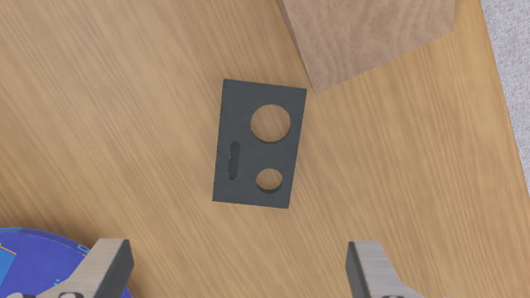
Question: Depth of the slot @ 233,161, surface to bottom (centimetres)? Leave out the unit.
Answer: 0.3

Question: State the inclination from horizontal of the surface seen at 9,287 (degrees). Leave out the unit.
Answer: 0

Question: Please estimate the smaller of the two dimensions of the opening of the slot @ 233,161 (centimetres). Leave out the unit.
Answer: 0.7

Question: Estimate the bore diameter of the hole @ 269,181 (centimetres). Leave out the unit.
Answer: 2.2

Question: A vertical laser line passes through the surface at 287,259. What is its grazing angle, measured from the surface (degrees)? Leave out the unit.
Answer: 90

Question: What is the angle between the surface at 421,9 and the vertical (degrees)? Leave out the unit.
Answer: 58

